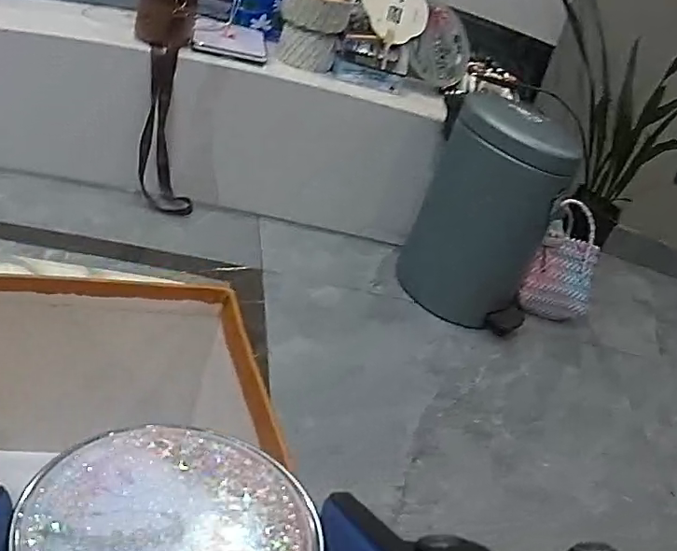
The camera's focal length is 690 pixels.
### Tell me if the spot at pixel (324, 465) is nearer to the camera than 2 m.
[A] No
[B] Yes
[B] Yes

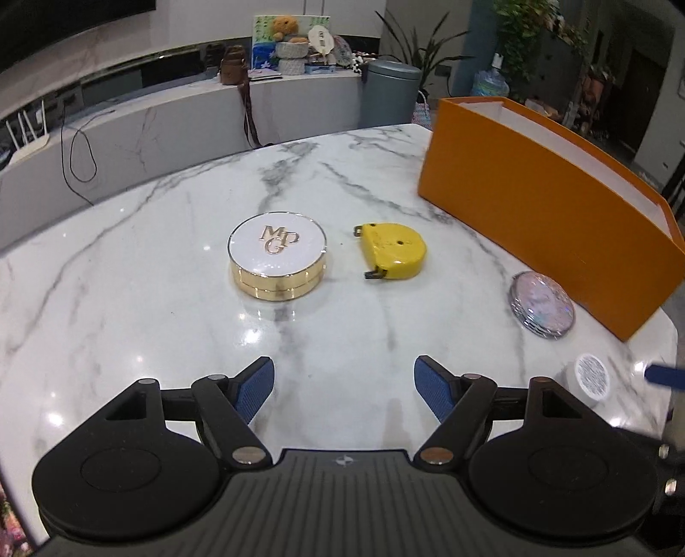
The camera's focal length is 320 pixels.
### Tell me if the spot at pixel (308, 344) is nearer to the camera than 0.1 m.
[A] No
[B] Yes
[A] No

